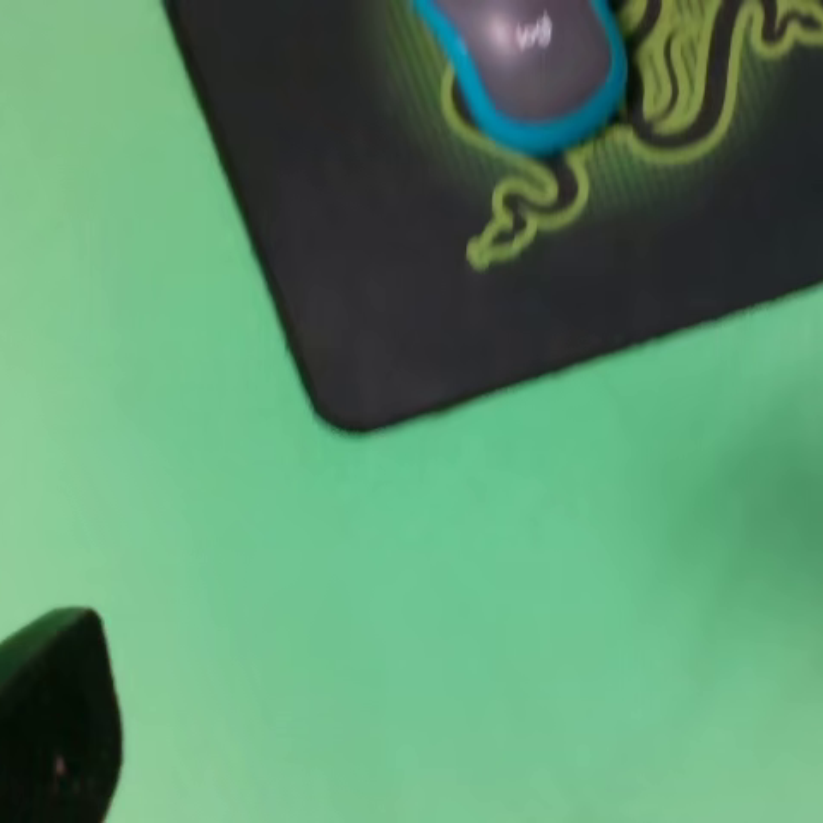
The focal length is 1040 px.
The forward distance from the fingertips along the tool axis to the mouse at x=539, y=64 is 244 mm.
